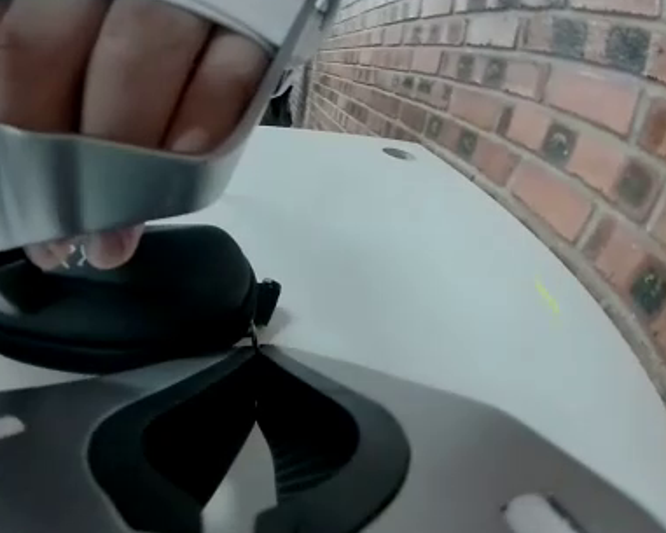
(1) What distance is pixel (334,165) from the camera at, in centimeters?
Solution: 33.5 centimeters.
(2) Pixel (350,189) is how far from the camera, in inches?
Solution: 11.3 inches.
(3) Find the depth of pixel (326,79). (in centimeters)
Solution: 111.9 centimeters.
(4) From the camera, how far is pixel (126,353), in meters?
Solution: 0.076 meters.
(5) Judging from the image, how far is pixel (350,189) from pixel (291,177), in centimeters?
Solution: 6.8 centimeters.
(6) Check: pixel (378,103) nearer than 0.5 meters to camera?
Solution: No.
